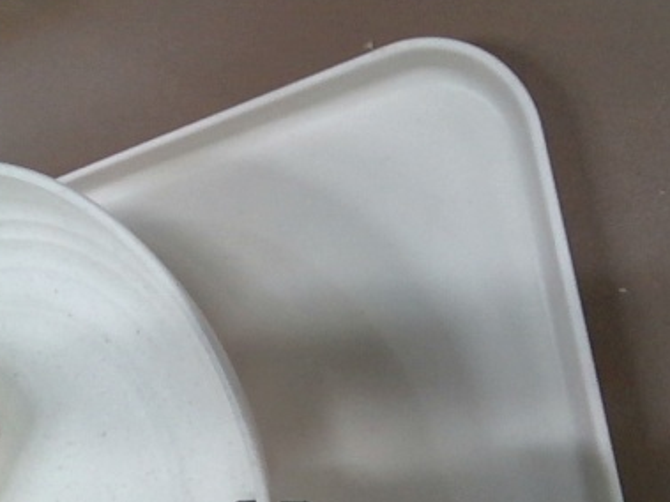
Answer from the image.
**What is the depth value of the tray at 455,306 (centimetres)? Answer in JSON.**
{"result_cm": 18.7}

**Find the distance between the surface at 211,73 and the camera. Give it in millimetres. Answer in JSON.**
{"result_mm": 233}

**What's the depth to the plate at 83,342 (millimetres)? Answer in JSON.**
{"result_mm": 189}

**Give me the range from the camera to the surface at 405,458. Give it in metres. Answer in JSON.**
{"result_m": 0.192}

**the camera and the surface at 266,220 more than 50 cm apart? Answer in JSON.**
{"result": false}

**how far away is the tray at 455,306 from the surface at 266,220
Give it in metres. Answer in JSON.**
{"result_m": 0.066}

